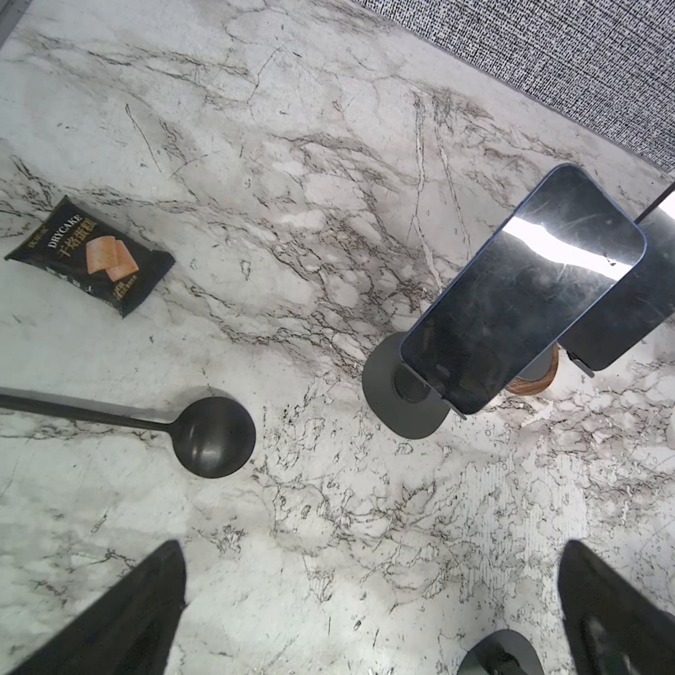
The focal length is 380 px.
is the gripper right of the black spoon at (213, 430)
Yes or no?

Yes.

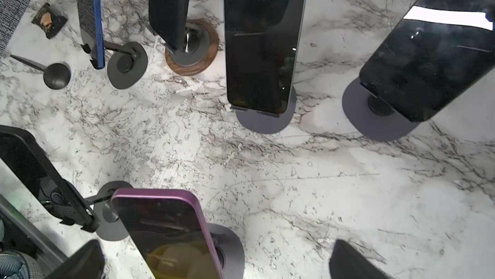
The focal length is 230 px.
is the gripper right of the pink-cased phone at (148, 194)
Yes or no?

Yes.

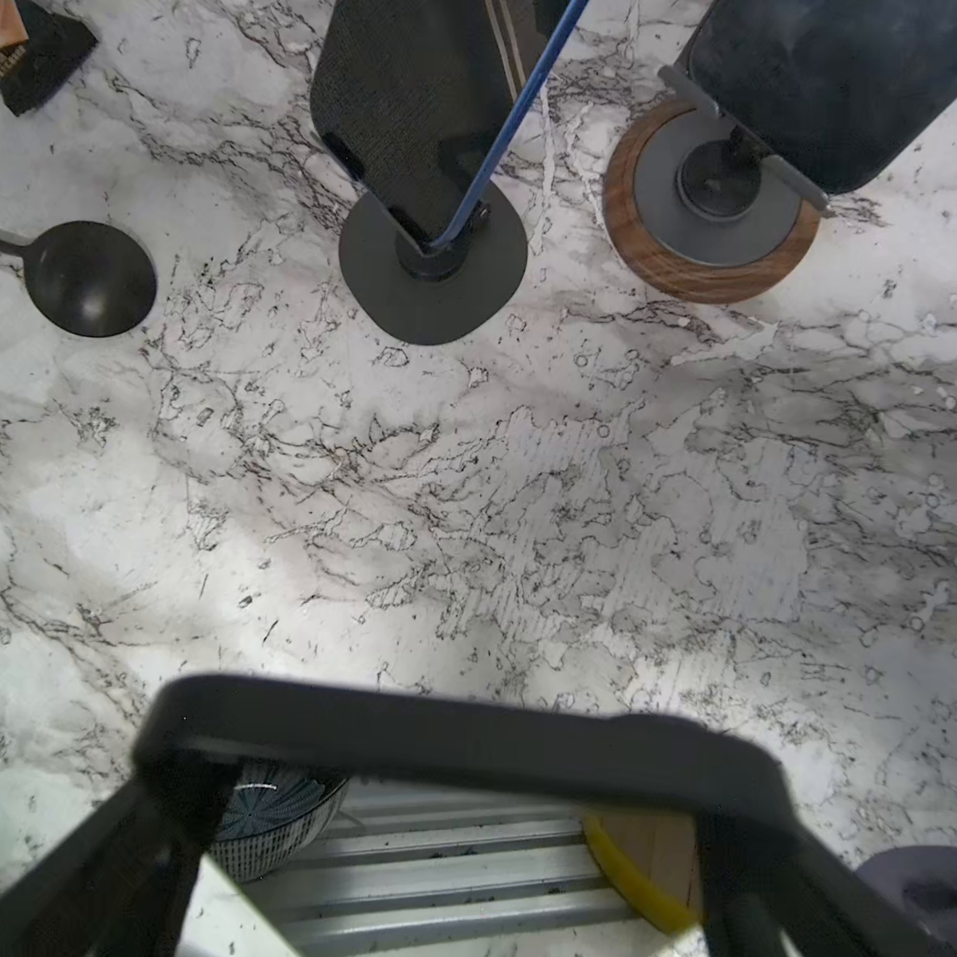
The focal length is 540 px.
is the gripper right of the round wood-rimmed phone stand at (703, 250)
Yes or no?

No.

